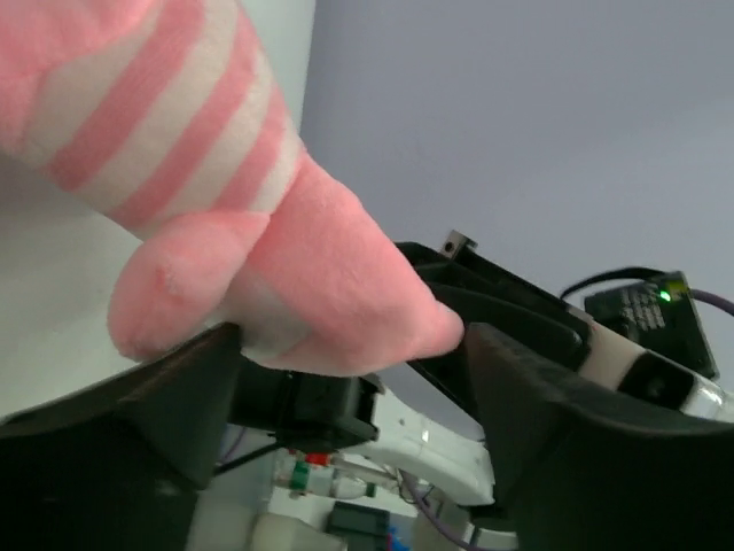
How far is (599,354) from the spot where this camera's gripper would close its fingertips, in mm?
122

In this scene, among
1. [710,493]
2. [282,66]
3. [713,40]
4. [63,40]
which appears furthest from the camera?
[713,40]

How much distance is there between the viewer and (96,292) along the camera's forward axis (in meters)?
0.218

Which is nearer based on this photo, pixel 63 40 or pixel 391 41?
pixel 63 40

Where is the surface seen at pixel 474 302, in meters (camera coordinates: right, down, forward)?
(0.046, 0.009, 0.200)

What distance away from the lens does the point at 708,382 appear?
0.187 m

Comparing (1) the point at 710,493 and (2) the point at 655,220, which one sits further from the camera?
(2) the point at 655,220

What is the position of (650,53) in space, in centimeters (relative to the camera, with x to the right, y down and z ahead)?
(36.8, -29.9, 58.2)

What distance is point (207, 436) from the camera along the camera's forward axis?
0.117m

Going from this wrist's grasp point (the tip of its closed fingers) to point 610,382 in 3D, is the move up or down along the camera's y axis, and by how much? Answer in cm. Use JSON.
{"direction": "down", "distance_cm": 2.8}

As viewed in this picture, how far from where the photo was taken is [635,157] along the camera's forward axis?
0.622 metres

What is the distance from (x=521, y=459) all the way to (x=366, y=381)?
330 mm

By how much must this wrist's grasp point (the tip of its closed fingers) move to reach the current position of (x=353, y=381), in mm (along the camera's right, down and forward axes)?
(-9, 74, 257)

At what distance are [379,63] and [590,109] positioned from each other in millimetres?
295

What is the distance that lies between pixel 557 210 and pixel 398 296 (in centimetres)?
58.1

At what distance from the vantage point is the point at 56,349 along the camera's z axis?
0.197 metres

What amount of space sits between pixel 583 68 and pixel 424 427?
50.9 cm

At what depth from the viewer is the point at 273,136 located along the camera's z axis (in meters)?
0.118

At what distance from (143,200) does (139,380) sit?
4.4 centimetres

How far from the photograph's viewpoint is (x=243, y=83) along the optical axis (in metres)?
0.109

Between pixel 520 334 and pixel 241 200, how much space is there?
0.134 metres

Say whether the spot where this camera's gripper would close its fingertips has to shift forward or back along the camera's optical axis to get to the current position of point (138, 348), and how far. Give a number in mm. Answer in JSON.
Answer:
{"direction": "back", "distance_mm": 37}

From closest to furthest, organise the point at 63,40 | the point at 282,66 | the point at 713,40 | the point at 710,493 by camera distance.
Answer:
the point at 710,493 → the point at 63,40 → the point at 282,66 → the point at 713,40

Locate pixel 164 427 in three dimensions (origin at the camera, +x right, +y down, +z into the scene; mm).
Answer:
(-43, 30, 93)

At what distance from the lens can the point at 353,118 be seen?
2.073 ft

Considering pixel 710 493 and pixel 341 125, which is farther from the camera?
pixel 341 125

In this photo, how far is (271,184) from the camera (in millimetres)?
123
